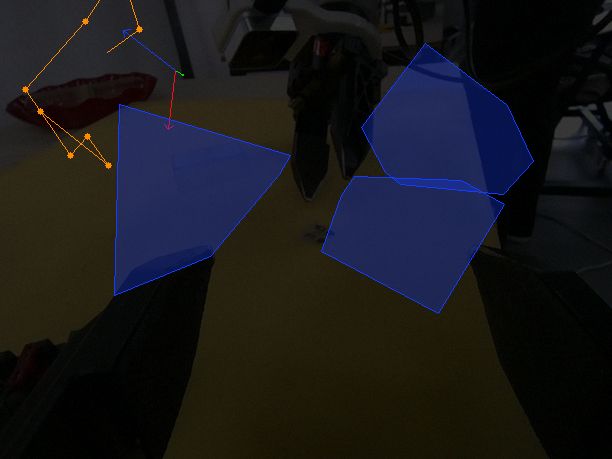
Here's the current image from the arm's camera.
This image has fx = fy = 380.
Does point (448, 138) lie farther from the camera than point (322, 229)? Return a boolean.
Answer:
True
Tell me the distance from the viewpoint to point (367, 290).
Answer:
About 0.201 metres from the camera.
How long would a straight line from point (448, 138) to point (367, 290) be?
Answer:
roughly 0.231 metres
